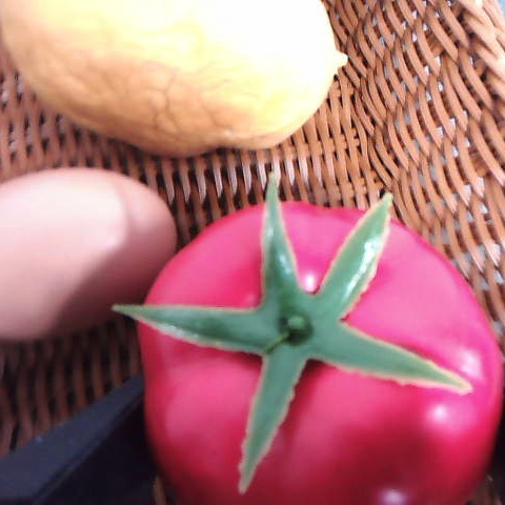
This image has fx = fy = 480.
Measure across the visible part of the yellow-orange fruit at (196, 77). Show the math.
Physical size ≈ 8.8 cm
Edge pixels: (24, 77), (332, 77)
Size in the image = 332 - 24 = 308 px
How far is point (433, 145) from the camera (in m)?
0.16
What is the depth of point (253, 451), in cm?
7.5
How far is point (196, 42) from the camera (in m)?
0.12
